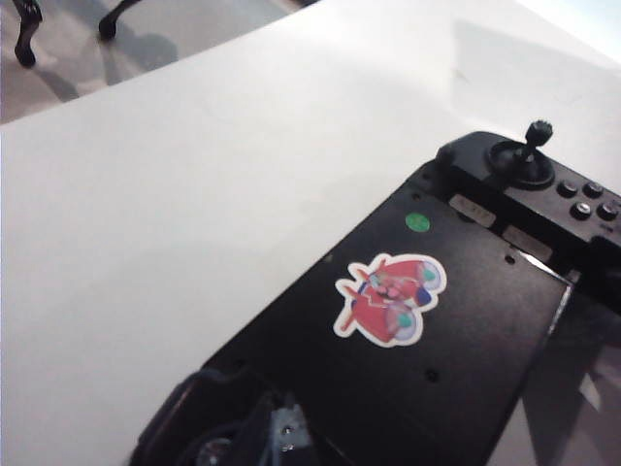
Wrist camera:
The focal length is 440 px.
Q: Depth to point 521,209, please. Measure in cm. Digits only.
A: 18.8
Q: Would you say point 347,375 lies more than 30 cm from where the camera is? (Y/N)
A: N
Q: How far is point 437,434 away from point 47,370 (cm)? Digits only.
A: 12.5
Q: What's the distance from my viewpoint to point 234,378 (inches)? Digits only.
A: 5.0
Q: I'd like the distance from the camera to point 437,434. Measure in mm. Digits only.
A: 132
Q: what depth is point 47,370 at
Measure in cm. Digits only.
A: 14.3
